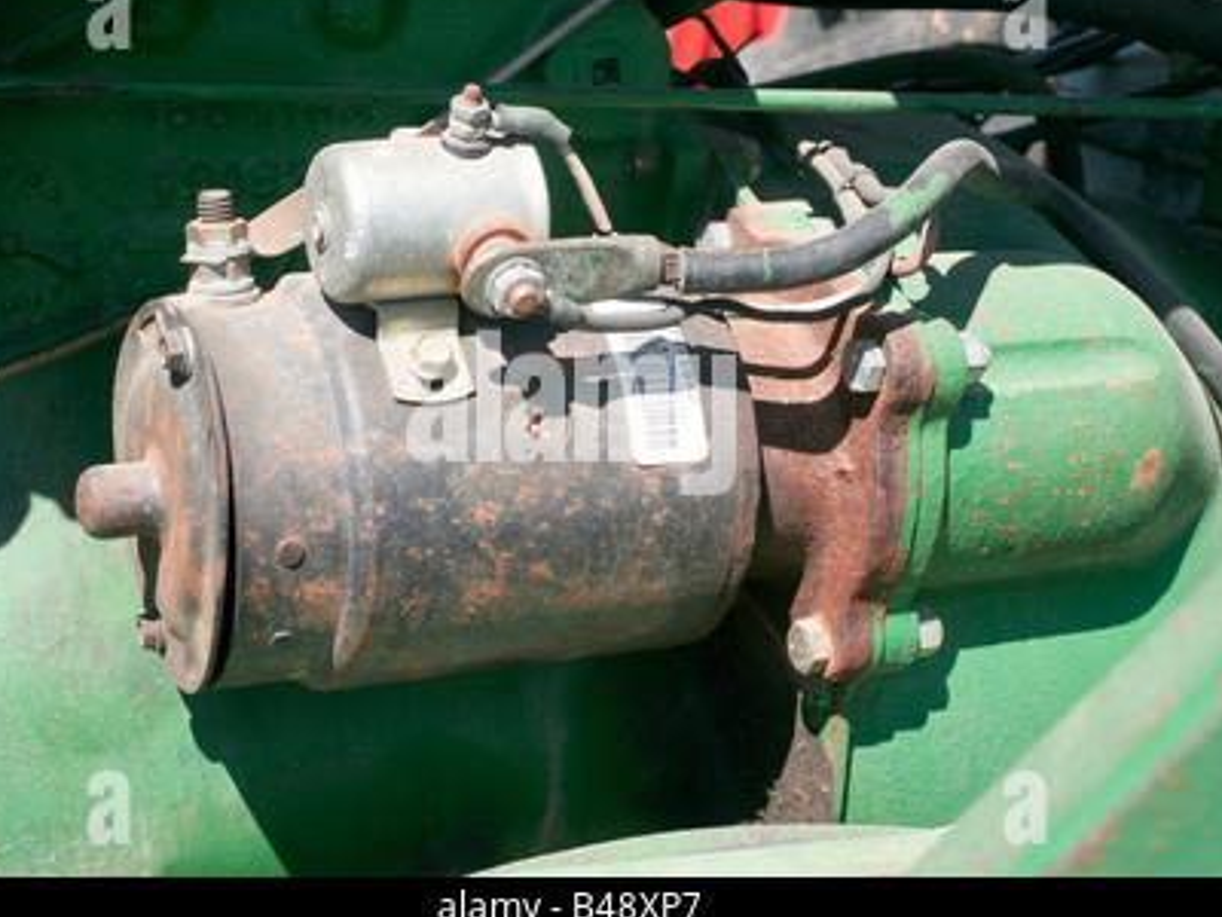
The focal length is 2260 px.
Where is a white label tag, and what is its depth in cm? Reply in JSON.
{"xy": [661, 395], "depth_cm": 65.4}
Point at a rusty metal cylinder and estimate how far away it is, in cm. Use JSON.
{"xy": [429, 496], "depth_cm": 62.7}
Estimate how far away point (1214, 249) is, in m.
0.88
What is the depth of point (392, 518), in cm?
62.3
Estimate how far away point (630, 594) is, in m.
0.66
